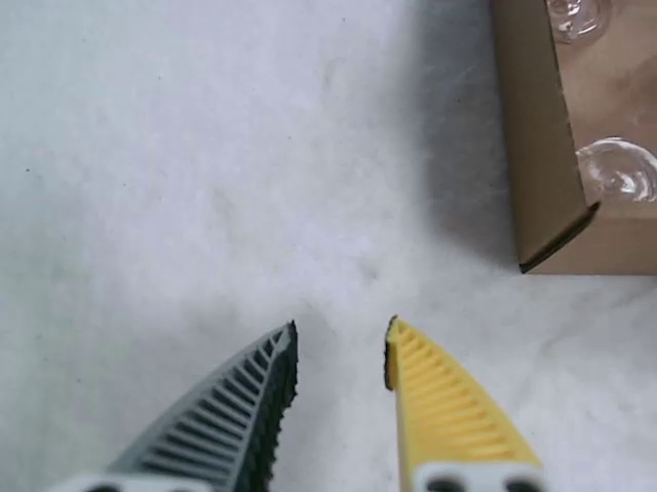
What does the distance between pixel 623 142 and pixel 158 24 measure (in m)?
0.171

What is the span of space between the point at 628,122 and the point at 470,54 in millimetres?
58

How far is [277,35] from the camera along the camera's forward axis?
175 mm

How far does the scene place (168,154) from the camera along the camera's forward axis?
164mm

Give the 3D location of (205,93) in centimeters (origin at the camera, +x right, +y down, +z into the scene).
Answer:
(-4.1, -5.4, 16.9)

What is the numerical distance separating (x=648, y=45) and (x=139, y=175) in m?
0.187

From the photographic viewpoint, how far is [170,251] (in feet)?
0.522

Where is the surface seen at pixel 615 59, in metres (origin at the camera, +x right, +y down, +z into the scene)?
(0.105, -0.065, 0.165)

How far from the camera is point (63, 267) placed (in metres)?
0.155

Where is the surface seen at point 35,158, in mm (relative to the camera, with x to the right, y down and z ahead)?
(-99, -29, 164)

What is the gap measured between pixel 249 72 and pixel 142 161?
0.050 m

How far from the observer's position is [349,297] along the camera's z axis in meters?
0.155

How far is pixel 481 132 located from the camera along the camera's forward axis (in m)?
0.165

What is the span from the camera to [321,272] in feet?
0.511

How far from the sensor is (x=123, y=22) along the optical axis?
0.588 feet

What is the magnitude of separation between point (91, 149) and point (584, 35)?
0.179 metres

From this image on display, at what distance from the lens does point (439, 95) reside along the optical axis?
16.7 cm

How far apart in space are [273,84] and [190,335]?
9.3 centimetres
